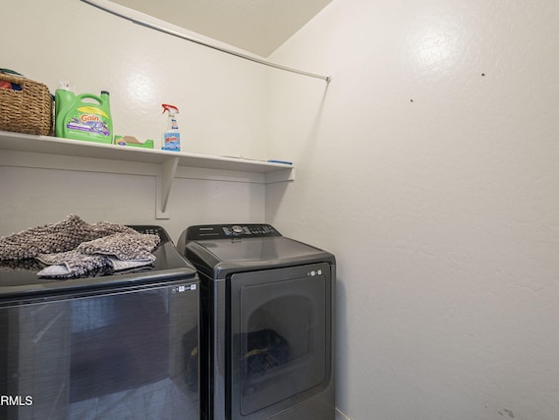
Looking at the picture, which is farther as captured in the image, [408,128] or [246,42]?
[246,42]

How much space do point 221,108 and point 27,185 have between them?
4.33 ft

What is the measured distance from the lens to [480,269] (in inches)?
39.0

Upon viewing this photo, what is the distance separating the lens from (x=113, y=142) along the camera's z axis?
4.58ft

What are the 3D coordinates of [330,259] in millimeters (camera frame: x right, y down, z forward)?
(281, 271, 1423)

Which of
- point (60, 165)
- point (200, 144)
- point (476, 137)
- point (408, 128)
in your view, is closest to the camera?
point (476, 137)

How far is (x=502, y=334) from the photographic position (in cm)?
93

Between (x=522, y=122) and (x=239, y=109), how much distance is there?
180 cm

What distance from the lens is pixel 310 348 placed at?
1.34 m

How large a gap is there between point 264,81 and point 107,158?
1.42 meters

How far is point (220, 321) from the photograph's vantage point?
42.3 inches

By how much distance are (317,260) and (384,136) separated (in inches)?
28.7

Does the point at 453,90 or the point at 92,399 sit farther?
the point at 453,90

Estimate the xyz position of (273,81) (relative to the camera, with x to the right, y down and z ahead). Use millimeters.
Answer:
(-52, -1096, 2187)

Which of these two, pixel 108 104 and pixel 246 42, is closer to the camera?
pixel 108 104

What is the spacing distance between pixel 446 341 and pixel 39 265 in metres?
1.64

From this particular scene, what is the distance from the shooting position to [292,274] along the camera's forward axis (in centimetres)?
127

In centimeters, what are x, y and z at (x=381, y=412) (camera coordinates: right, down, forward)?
(52, 103, 132)

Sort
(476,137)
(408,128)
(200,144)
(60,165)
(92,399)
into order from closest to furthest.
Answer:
1. (92,399)
2. (476,137)
3. (408,128)
4. (60,165)
5. (200,144)

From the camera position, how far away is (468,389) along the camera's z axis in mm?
1014

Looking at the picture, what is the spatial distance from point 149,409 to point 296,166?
5.08 feet

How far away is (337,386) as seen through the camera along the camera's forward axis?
1.54m

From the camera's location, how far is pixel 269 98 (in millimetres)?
2247
